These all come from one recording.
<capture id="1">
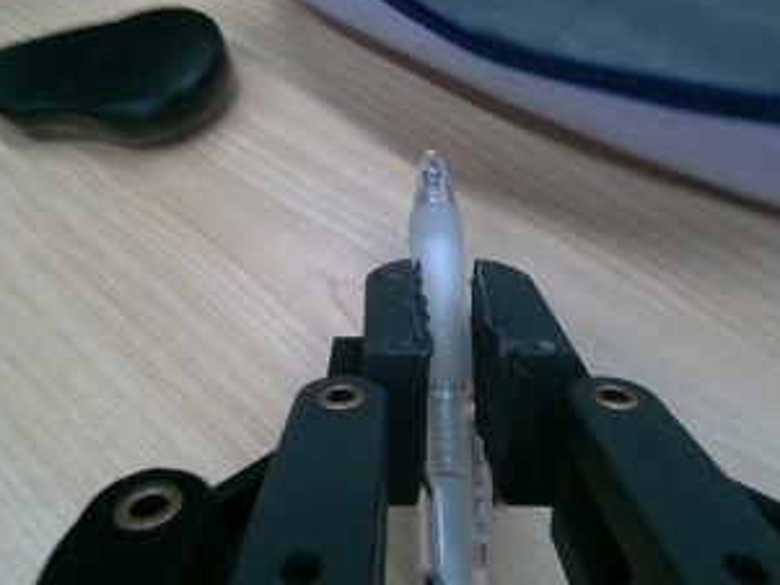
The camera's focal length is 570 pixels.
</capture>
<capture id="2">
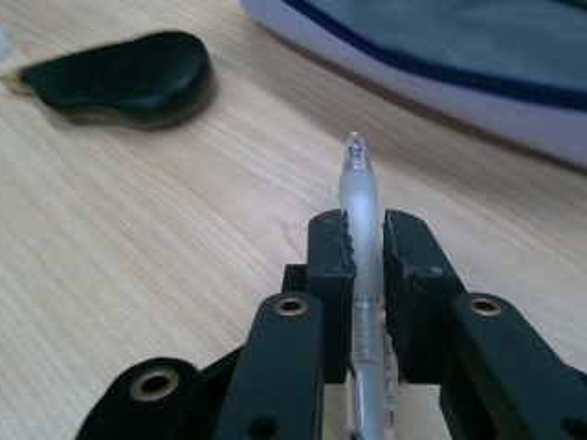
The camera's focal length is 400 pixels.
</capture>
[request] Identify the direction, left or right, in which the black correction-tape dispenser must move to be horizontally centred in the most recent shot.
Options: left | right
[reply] right
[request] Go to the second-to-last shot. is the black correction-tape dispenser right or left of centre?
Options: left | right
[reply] left
